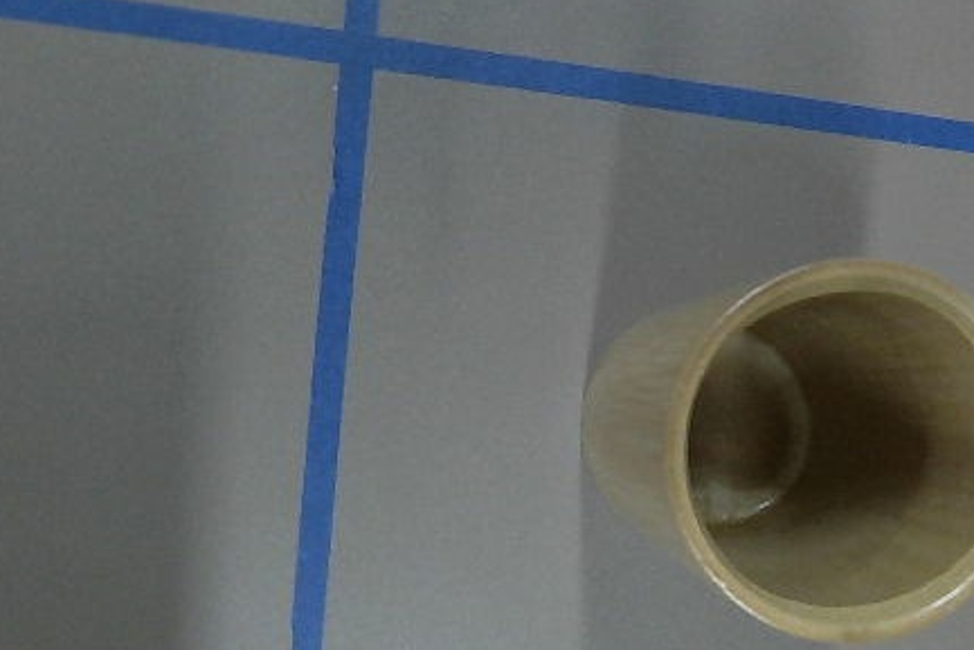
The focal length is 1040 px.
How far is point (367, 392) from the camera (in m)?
0.327
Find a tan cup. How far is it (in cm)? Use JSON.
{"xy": [842, 453], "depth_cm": 31.5}
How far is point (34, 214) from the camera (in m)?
0.308
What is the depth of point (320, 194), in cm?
32.0
